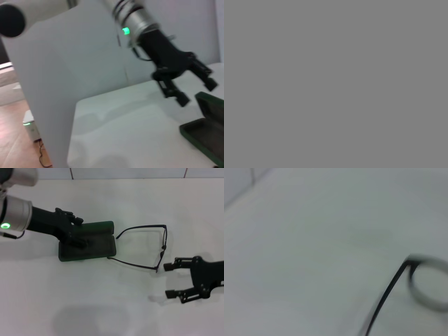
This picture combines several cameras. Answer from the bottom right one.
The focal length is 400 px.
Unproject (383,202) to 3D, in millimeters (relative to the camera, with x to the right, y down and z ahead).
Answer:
(63, -65, 532)

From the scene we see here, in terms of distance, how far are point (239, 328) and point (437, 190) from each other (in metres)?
0.331

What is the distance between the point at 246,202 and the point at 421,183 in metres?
0.242

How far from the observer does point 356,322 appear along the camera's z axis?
385mm

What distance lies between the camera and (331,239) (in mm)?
477

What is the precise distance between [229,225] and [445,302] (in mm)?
268

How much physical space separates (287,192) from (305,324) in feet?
0.739

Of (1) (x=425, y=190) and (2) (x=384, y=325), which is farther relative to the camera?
(1) (x=425, y=190)

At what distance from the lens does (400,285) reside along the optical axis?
423mm

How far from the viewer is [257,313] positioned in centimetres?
39.2

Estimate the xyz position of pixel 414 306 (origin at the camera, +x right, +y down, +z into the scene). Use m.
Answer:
(0.079, 0.056, 0.401)

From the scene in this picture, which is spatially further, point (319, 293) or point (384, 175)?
point (384, 175)

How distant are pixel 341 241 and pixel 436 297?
0.426 feet

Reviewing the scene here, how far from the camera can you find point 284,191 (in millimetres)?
547

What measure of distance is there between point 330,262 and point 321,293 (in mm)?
47

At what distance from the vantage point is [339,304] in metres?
0.402

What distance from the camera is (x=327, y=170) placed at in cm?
58.7

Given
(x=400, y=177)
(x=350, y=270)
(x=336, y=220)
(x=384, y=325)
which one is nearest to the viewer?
(x=384, y=325)

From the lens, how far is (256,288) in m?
0.416

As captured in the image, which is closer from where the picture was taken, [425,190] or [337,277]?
[337,277]

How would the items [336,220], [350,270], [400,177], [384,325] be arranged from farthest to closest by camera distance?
[400,177] → [336,220] → [350,270] → [384,325]

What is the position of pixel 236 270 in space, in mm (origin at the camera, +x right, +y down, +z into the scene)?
(-108, 20, 435)

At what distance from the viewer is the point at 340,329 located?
37.9 cm
